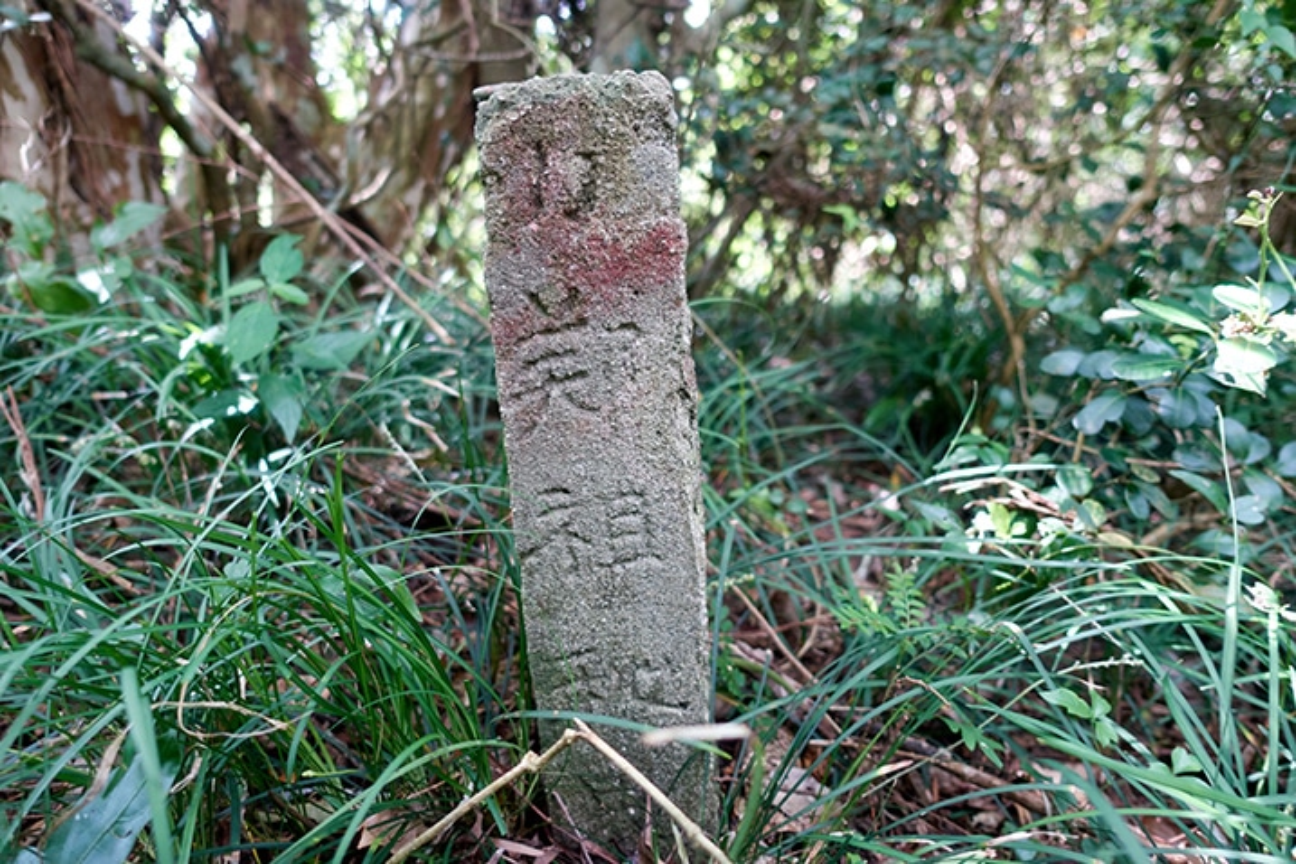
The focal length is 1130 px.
[request] The broad green leaf located at (1146, 367) is less than 53cm from camera, true?
[A] Yes
[B] No
[reply] [B]
[request] Find the depth of the top of stone pillar located at (586, 138).
[A] 117.8cm
[B] 173.9cm
[C] 54.0cm
[D] 79.8cm
[reply] [D]
[request] Find the depth of the weathered stone marker located at (602, 425).
[A] 351.8cm
[B] 40.8cm
[C] 83.7cm
[D] 171.6cm
[reply] [C]
[request] What distance is the spot at pixel (557, 364) from the camera at?
[A] 258.9cm
[B] 455.3cm
[C] 83.7cm
[D] 147.2cm
[reply] [C]
[request] So how far away from us is the spot at pixel (622, 601) in this picture?
[A] 86.6cm
[B] 40.3cm
[reply] [A]
[request] Depth estimate for the spot at pixel (564, 501), please.
[A] 85.3cm
[B] 26.4cm
[C] 57.7cm
[D] 39.0cm
[reply] [A]
[request] How far is the weathered stone marker located at (602, 425) from the spot at pixel (572, 635)?
[A] 17.0cm
[B] 11.6cm
[reply] [A]
[request] Between the spot at pixel (564, 501) and the spot at pixel (557, 364), how far is it?
[A] 10.5cm
[B] 4.8cm
[C] 2.2cm
[D] 1.0cm
[reply] [A]
